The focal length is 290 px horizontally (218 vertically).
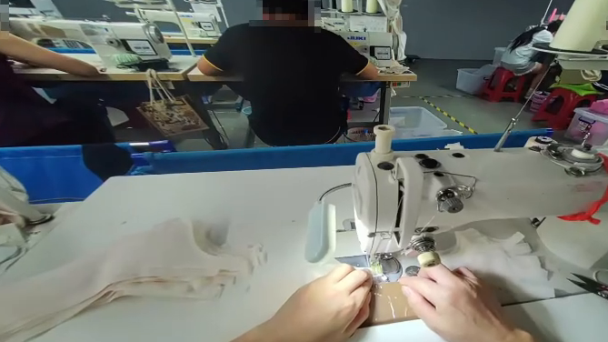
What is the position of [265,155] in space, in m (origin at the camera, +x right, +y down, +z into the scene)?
(-0.081, -0.044, 0.736)

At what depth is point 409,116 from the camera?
2.292 metres

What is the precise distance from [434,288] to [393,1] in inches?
75.02

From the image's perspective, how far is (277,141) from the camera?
1.341 m

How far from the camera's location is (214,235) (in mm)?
461

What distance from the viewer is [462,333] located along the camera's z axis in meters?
0.218

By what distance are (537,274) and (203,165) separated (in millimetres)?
716

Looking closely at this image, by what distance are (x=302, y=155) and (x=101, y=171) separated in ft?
1.882

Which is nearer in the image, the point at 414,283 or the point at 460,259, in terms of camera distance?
the point at 414,283

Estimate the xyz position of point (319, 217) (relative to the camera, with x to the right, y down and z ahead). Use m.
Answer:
(0.015, 0.056, 0.263)

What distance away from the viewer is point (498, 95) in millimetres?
3439

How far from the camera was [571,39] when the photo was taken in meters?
0.370

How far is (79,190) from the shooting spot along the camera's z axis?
101.7cm

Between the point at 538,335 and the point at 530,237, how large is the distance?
18.8 cm

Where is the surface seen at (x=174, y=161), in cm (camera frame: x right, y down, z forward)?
(-27.2, -2.1, 75.7)

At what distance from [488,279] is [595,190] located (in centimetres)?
20.1

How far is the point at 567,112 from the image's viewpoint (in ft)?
7.373

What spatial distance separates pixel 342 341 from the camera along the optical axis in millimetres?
258

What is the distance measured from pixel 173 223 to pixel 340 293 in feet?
0.904
